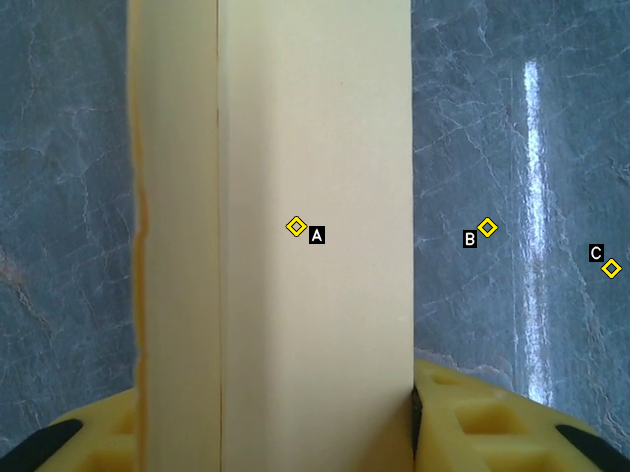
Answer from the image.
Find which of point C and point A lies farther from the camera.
point C
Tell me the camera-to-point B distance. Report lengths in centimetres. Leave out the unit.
17.1
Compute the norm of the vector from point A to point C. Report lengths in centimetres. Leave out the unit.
16.3
